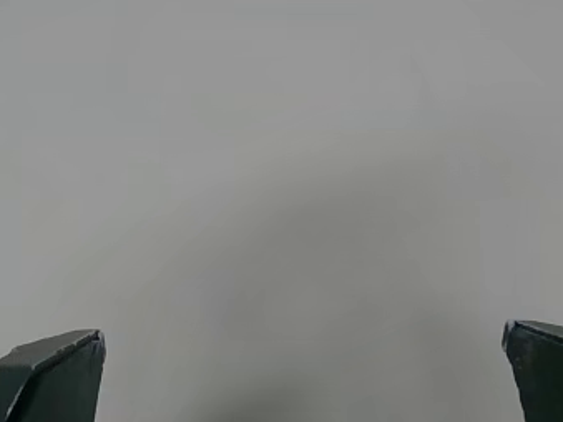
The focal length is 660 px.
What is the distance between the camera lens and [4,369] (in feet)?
0.24

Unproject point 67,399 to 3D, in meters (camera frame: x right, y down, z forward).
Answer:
(-0.028, 0.024, 0.080)

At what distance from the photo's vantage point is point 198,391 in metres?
0.13

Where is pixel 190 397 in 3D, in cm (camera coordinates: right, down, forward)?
(-1.8, 3.7, 12.7)

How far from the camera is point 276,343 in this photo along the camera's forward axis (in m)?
0.13

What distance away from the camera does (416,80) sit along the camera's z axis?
0.617 feet

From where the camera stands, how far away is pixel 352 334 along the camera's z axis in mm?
133

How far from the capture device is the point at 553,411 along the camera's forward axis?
0.09 metres

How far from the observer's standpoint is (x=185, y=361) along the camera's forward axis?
13.2 centimetres

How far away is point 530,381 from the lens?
0.10 meters

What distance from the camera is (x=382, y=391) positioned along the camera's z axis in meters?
0.12
